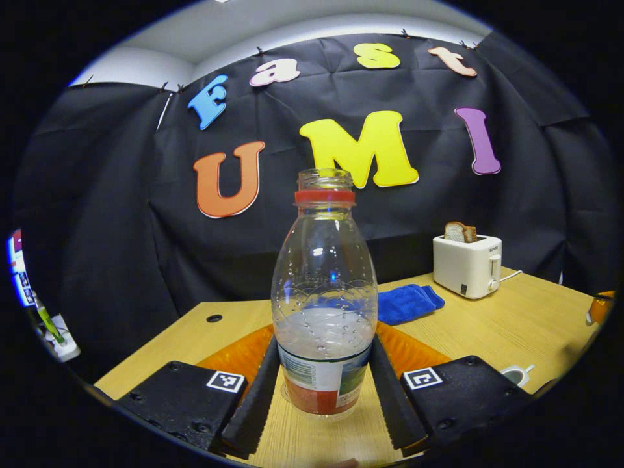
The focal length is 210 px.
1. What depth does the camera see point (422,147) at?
50.5 cm
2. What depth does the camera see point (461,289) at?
38.6 cm
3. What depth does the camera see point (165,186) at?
65.8 cm
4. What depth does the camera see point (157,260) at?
65.4 cm
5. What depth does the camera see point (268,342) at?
11.0 cm
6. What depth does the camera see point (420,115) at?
49.1 cm
